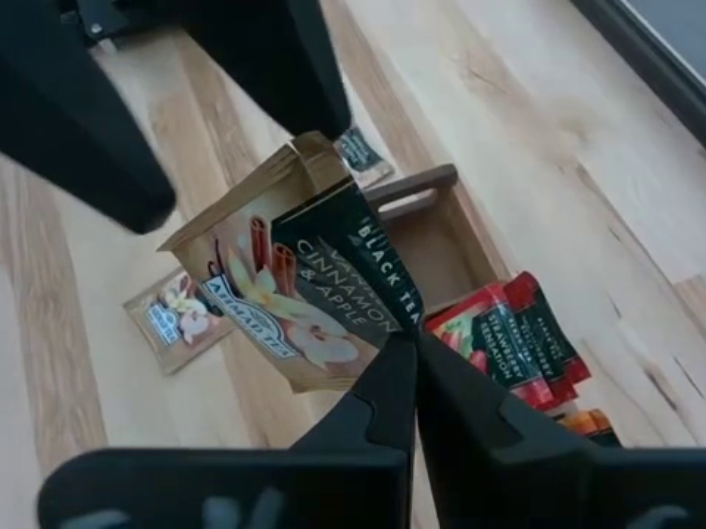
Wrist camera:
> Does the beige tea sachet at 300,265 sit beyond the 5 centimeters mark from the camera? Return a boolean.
true
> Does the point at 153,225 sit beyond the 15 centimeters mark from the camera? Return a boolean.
false
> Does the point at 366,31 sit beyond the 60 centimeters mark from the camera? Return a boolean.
false
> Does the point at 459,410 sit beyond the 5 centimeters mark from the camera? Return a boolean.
true
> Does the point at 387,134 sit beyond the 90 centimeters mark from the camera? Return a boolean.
false
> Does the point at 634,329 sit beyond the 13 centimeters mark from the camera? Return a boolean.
true
